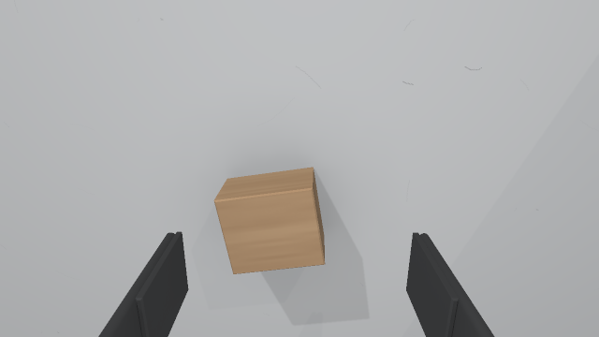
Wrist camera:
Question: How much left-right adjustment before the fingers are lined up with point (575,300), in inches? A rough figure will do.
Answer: It's 5 in to the right.

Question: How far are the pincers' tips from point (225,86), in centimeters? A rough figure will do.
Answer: 8 cm, roughly.

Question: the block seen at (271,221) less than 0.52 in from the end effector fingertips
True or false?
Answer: False.

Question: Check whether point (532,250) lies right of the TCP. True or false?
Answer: True.

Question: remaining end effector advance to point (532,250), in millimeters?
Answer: That'd be 39 mm.

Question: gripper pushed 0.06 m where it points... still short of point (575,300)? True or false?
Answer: False.

